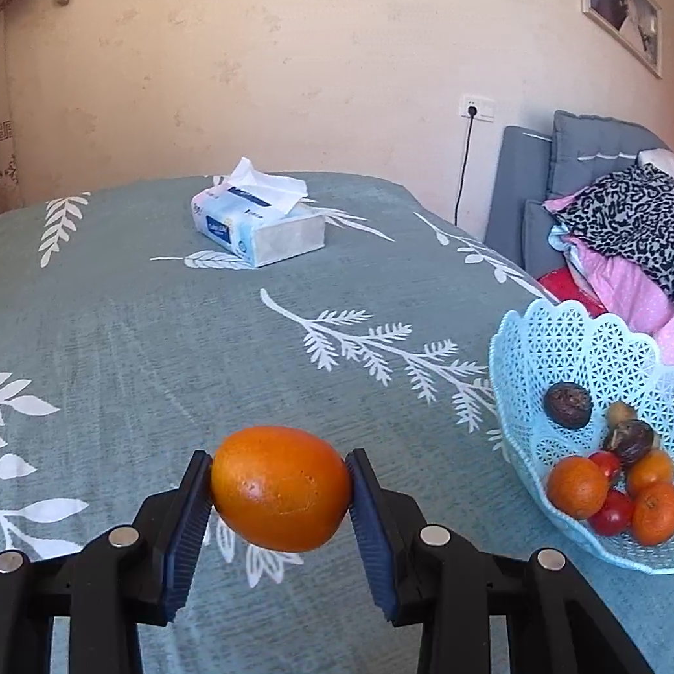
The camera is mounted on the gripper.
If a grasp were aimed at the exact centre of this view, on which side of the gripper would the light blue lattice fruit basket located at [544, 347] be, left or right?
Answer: Right.
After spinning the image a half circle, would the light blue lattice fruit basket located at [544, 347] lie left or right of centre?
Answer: Left.
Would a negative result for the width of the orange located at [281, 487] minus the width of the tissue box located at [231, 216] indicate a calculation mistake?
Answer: No.
